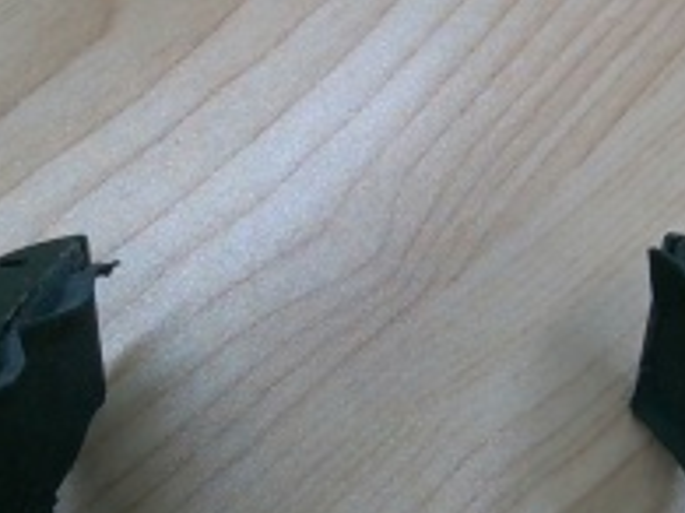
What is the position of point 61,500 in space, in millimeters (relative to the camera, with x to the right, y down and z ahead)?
(-36, 31, 94)

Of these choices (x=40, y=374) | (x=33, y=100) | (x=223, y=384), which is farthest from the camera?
(x=33, y=100)

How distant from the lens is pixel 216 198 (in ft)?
0.382

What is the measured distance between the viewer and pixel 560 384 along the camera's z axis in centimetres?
10.4

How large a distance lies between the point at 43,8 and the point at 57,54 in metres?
0.011

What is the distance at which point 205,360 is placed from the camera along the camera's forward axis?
0.342ft

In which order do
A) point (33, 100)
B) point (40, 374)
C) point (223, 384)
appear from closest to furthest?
point (40, 374), point (223, 384), point (33, 100)

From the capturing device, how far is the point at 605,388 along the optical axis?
0.104m

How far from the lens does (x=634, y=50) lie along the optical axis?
0.133 metres

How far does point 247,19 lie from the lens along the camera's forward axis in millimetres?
134

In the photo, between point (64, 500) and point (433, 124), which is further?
point (433, 124)

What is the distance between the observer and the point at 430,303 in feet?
0.359

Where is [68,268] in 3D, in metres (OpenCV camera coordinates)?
(-0.031, 0.001, 0.086)

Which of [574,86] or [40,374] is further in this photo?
[574,86]

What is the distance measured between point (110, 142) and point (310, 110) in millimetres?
32

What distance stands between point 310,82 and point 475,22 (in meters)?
0.031

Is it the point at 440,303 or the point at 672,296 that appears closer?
the point at 672,296

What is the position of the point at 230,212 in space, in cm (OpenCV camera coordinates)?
(-1.7, -0.6, 11.5)

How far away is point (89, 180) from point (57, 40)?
0.030 m

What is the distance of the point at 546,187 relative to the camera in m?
0.119

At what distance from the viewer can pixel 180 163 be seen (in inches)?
4.70

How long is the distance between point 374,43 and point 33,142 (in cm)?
5.8

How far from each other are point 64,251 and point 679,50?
0.347 feet
